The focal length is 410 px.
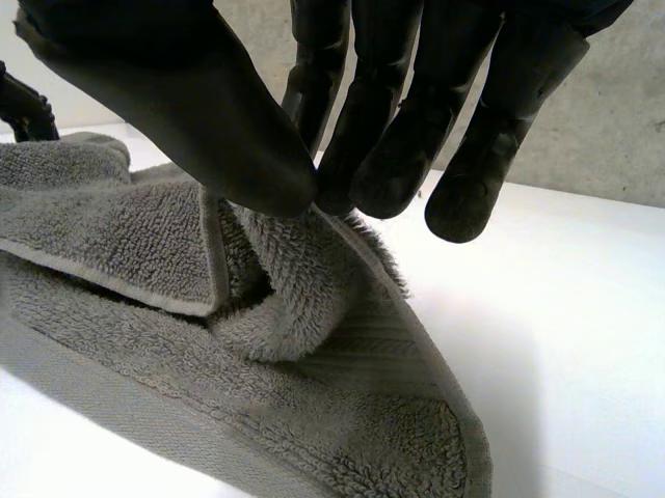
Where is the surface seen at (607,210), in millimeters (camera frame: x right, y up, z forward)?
(363, 46, 528)

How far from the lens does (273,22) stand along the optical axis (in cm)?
71.0

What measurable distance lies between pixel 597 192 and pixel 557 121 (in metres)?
0.12

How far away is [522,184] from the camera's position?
623 millimetres

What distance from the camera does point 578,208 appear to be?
1.742ft

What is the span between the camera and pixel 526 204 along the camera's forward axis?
1.732 feet

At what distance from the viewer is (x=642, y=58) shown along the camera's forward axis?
516 mm

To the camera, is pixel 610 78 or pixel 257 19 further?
pixel 257 19

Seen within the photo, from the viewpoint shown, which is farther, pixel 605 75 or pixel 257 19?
pixel 257 19

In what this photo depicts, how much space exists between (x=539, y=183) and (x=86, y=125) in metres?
0.88

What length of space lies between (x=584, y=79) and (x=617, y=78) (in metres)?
0.04

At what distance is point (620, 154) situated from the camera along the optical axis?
55.9 centimetres

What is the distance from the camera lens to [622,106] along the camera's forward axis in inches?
21.29

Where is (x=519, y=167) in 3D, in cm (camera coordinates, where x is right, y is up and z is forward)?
(28.9, 11.9, 61.9)

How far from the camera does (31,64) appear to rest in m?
0.78

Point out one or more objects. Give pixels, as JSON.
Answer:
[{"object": "towel", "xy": [313, 416]}, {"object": "table", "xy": [561, 312]}]

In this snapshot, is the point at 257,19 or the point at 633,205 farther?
the point at 257,19

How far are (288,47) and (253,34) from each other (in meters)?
0.08
